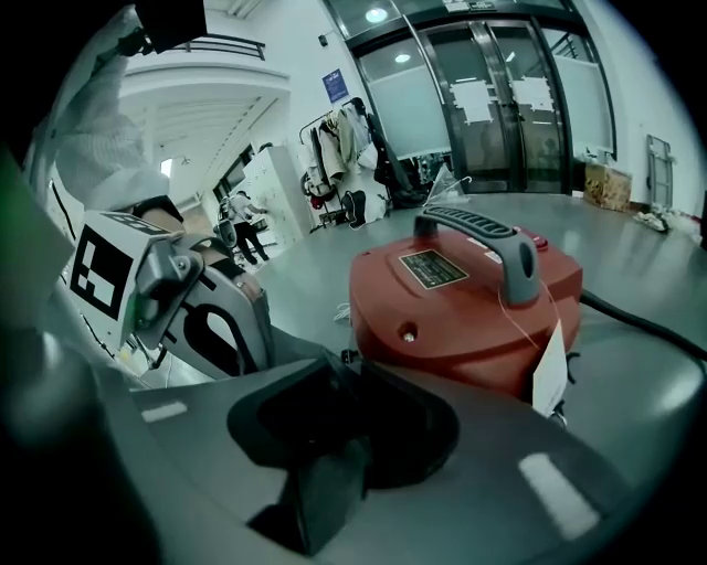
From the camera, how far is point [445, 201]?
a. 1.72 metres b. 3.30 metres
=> a. 1.72 metres
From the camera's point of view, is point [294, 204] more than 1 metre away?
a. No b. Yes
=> b. Yes
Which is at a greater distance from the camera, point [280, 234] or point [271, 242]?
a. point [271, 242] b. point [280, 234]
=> a. point [271, 242]
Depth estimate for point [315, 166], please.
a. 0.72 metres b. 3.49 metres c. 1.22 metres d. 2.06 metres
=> d. 2.06 metres
